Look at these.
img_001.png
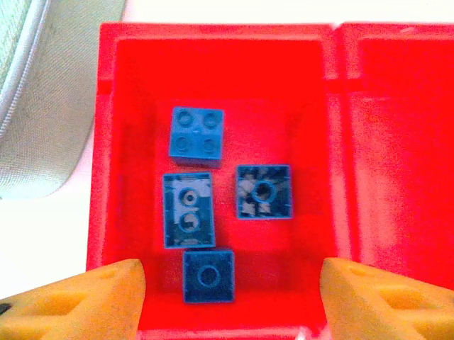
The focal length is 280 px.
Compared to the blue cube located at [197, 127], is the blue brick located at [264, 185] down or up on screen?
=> down
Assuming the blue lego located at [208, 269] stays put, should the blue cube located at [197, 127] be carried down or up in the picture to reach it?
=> down
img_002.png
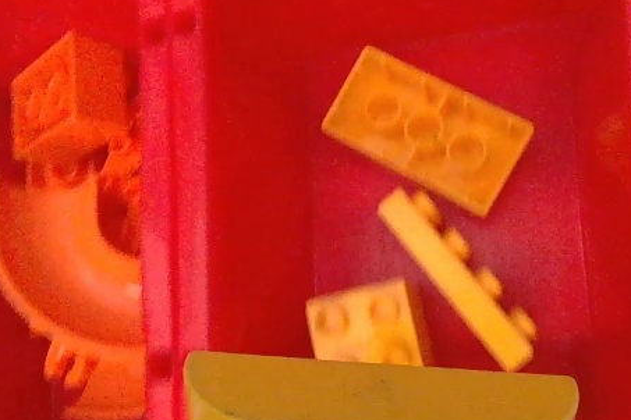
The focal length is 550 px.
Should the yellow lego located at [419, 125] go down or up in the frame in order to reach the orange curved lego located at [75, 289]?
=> down
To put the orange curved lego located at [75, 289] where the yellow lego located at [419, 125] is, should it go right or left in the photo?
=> right
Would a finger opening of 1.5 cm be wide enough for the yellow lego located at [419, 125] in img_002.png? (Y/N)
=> N
